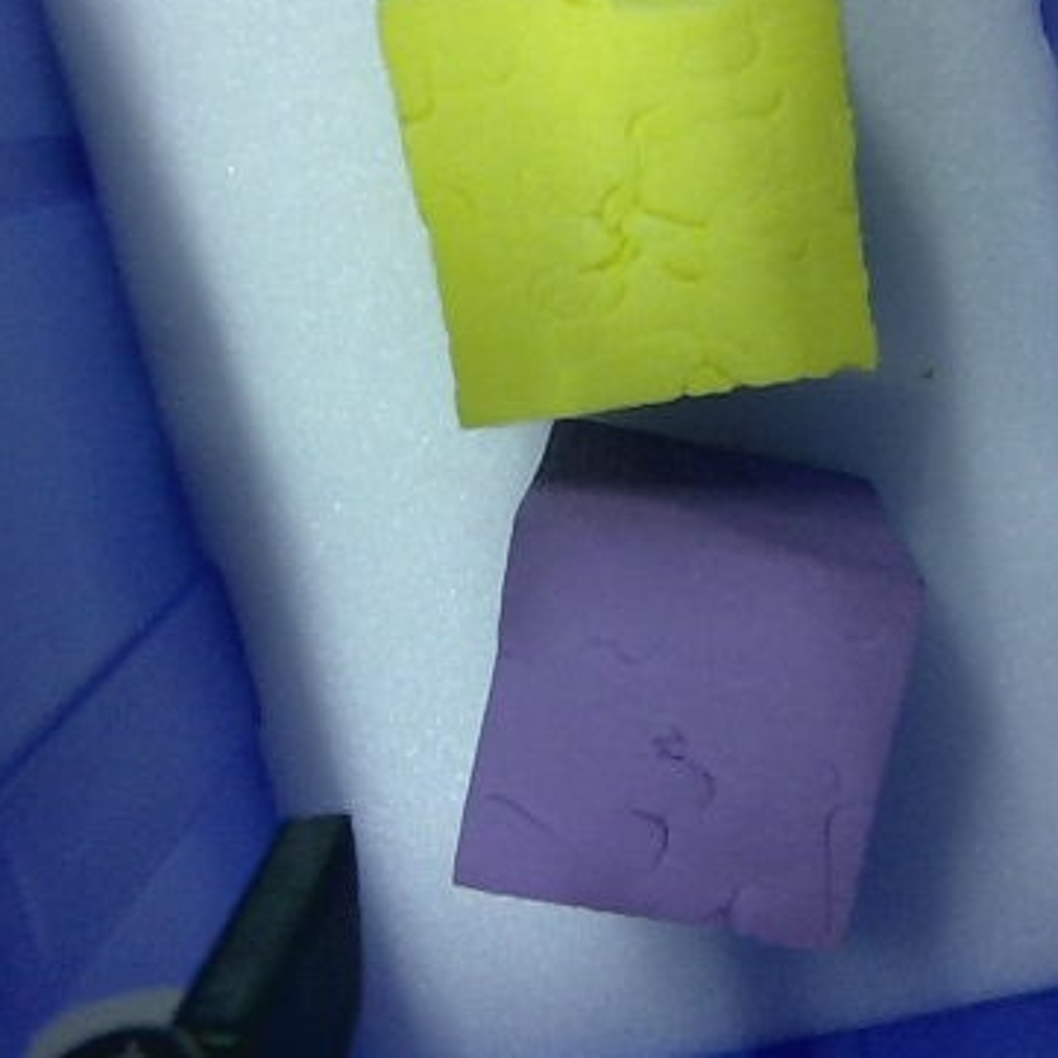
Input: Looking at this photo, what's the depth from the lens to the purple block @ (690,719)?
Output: 19.7 centimeters
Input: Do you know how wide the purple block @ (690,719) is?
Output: 5.9 centimeters
